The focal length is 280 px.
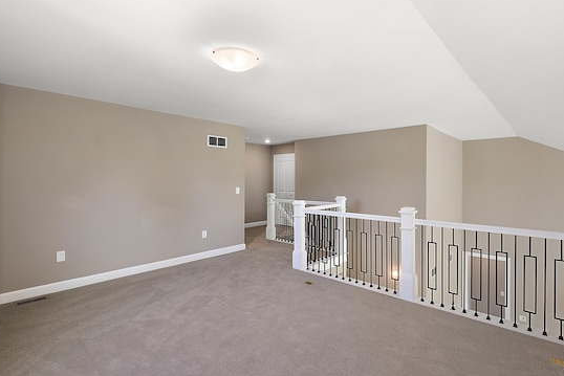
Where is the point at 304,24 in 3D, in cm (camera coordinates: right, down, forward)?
(18, -121, 202)

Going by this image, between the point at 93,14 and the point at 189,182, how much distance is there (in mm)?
3284

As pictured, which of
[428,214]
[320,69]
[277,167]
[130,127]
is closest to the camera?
[320,69]

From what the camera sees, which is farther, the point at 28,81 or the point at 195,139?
the point at 195,139

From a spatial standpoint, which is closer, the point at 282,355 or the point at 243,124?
the point at 282,355

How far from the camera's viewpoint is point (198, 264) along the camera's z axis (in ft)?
16.1

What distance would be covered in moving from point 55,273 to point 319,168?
5.22 meters

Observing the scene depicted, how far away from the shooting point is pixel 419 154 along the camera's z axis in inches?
207

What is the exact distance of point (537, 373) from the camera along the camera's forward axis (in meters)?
1.93

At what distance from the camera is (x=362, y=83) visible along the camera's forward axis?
10.4 ft

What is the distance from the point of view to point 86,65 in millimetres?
2939

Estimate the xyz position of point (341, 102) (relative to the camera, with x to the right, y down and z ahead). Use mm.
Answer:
(874, -1248, 3934)

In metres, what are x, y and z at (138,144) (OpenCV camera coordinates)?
(-2.22, -0.70, 4.54)

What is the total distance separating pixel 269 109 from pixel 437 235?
446 cm

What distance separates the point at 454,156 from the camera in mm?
6373

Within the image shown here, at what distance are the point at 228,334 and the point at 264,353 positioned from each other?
1.59ft

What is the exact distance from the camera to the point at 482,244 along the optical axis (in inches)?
258

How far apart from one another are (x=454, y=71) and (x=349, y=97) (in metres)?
1.33

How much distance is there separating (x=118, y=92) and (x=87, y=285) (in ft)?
8.73

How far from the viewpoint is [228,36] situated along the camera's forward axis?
7.30ft

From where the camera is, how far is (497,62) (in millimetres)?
2203

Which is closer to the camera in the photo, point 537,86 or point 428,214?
point 537,86

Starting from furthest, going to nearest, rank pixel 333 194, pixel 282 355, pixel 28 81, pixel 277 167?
pixel 277 167 > pixel 333 194 > pixel 28 81 > pixel 282 355
